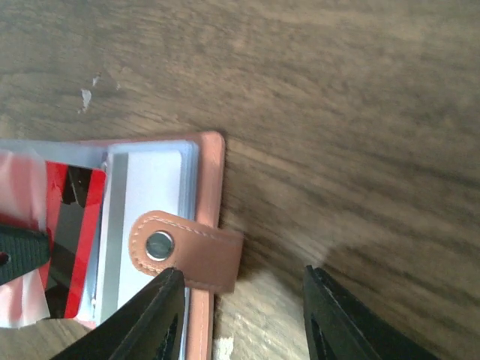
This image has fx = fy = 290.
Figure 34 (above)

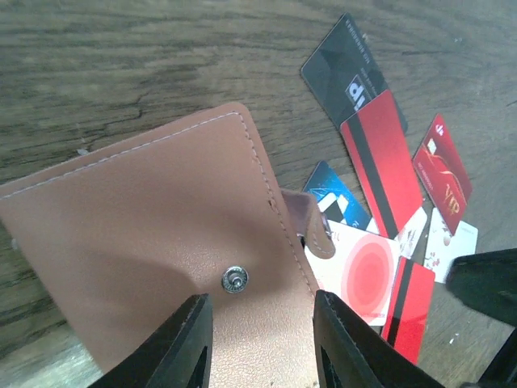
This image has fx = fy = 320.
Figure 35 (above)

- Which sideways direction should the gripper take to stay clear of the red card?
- left
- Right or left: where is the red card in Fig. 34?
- left
